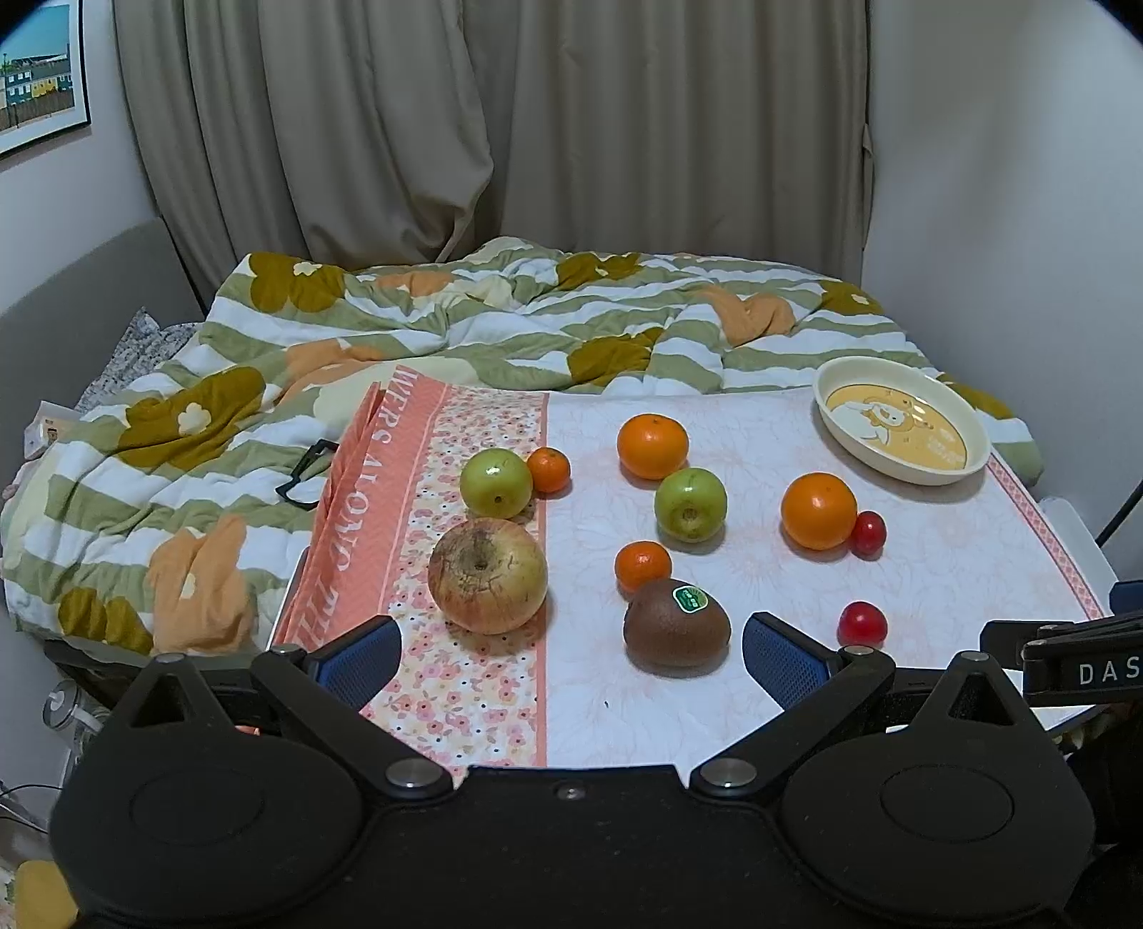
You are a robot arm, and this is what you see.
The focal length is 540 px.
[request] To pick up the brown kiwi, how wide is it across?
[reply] About 63 mm.
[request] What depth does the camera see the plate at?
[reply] About 483 mm from the camera.
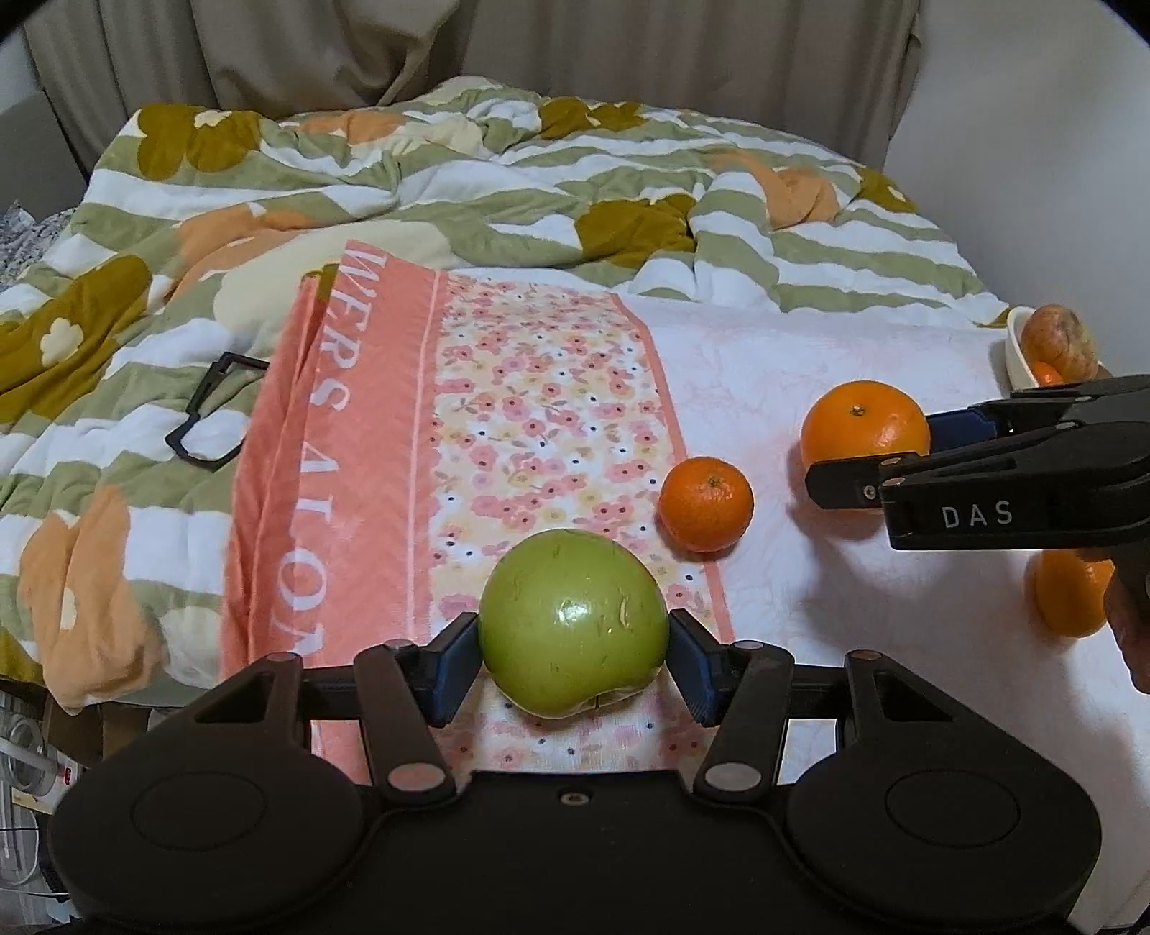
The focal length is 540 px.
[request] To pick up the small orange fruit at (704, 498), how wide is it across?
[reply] About 36 mm.
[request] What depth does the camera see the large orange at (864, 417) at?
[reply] About 189 mm from the camera.
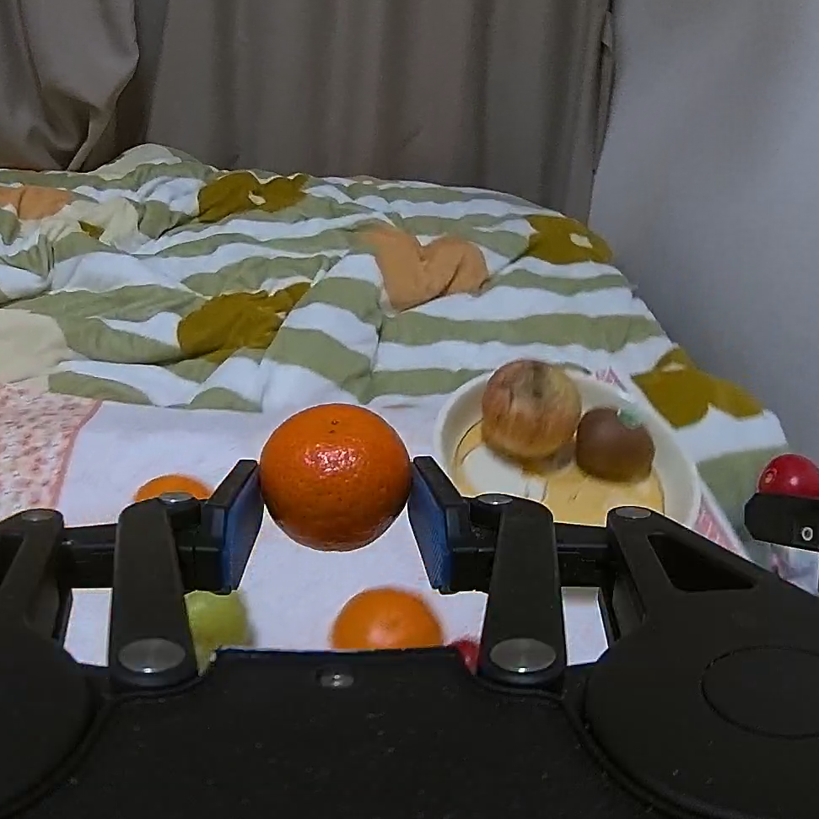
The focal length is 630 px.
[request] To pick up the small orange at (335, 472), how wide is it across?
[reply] About 35 mm.
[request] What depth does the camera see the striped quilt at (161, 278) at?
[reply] About 965 mm from the camera.
